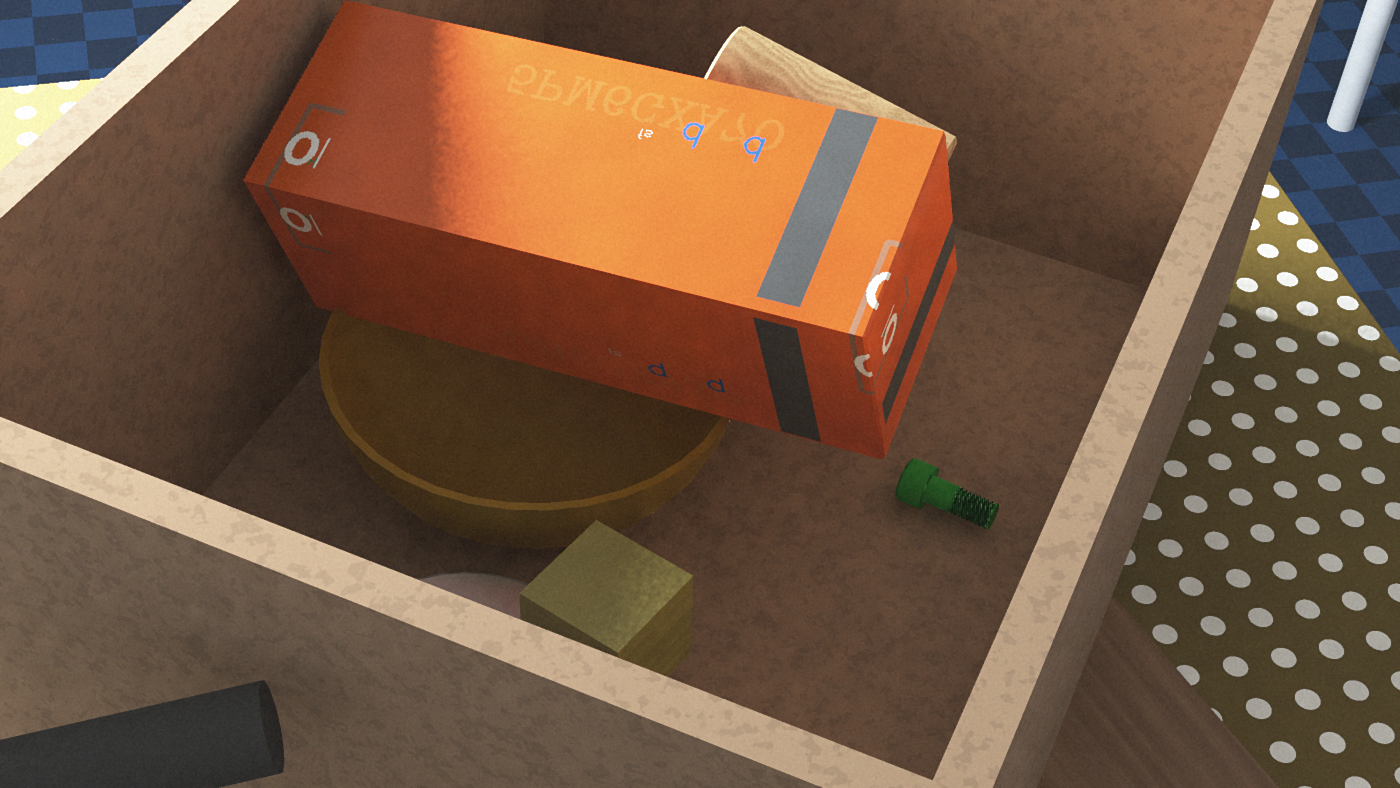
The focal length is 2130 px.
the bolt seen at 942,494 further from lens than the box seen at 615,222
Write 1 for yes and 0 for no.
1
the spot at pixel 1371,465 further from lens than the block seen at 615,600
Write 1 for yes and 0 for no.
1
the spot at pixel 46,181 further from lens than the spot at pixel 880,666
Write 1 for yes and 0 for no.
0
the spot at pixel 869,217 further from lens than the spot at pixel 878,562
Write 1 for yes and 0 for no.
0
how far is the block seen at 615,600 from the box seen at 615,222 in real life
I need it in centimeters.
Around 10.9 cm.
